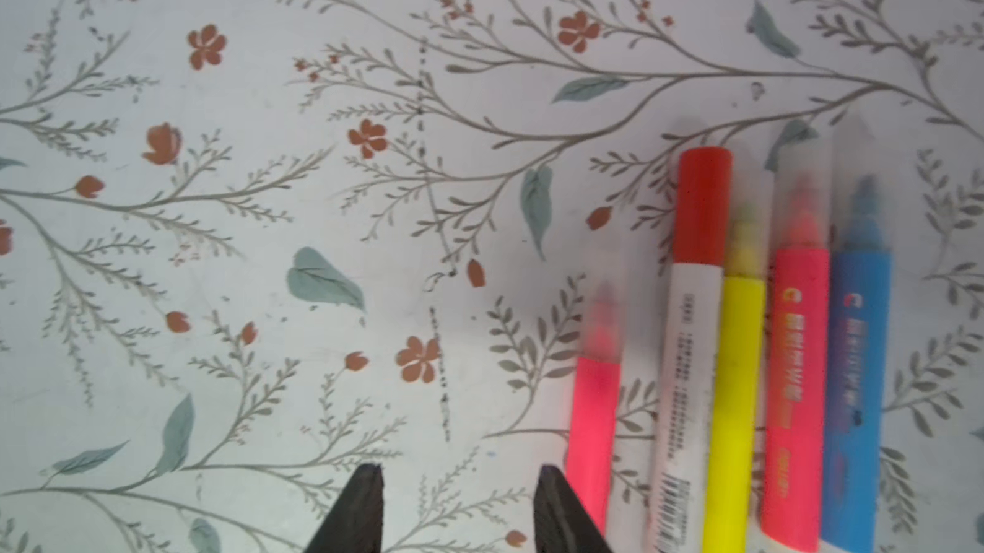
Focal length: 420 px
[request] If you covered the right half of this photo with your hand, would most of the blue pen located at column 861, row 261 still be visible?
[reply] no
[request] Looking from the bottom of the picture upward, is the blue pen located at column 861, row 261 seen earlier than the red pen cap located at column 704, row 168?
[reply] yes
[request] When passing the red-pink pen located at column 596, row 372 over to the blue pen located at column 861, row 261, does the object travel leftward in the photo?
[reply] no
